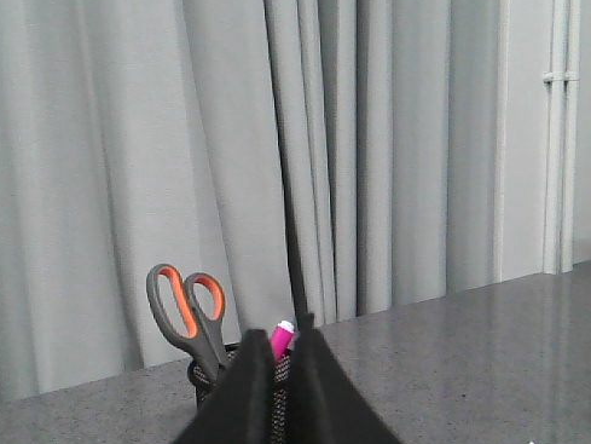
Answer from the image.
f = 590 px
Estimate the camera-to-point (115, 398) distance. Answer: 0.622 m
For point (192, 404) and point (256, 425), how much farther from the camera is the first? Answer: 0.526 m
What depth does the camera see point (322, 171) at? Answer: 0.794 m
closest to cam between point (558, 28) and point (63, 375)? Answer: point (63, 375)
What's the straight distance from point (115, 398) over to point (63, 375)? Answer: 0.070 m
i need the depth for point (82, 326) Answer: 0.647 m
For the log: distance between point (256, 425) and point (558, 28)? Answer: 1.084 m
